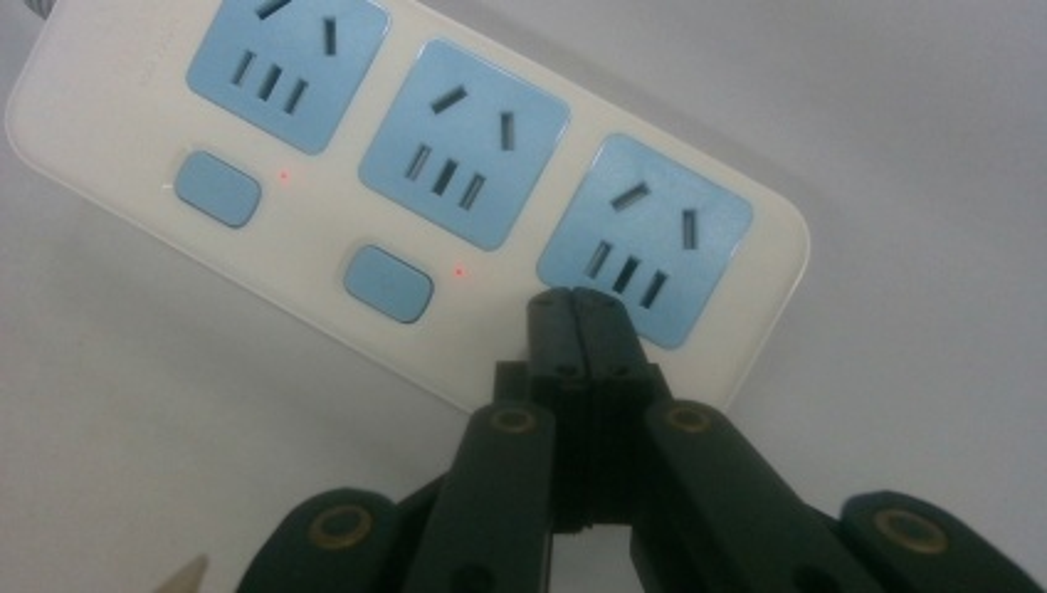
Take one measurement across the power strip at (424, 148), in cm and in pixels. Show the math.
Actual size ≈ 6.9 cm
Opposite edges: (325, 330), (485, 37)
Apparent size = √((485 - 325)² + (330 - 37)²) = 334 px
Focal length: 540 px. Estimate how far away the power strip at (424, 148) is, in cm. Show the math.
Depth = focal length · actual size / apparent size = 540 · 6.9 / 334 = 11.2 cm
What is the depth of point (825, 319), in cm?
13.6
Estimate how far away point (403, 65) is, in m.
0.110
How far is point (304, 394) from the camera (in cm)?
14.2
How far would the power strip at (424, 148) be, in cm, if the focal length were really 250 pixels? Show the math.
Depth = focal length · actual size / apparent size = 250 · 6.9 / 334 = 5.2 cm
